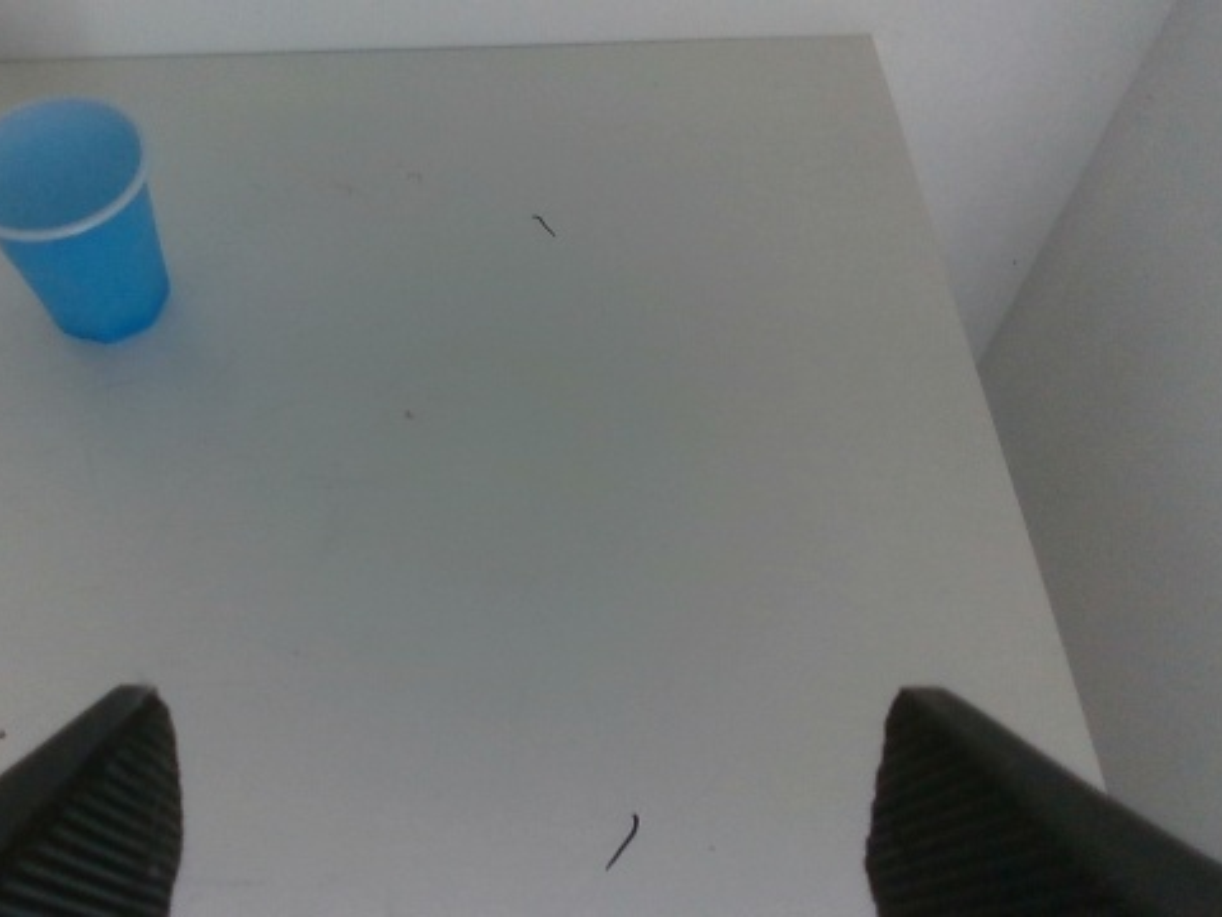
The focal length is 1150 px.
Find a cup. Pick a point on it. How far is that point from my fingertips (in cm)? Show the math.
Where the fingertips would meet: at (535, 763), depth ≈ 11.9 cm
Cup: at (54, 164), depth ≈ 45.3 cm
Ahead = object depth - fingertip depth = 45.3 - 11.9 = 33.4 cm
Right of the fingertips ≈ -17.0 cm
Down from the fingertips ≈ -14.6 cm
Straight-line distance = √(ahead² + right² + down²) = √(33.4² + (-17.0)² + (-14.6)²) = 40.2 cm
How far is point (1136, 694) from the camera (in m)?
0.63
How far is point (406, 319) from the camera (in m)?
0.49
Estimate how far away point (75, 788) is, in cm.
9.2
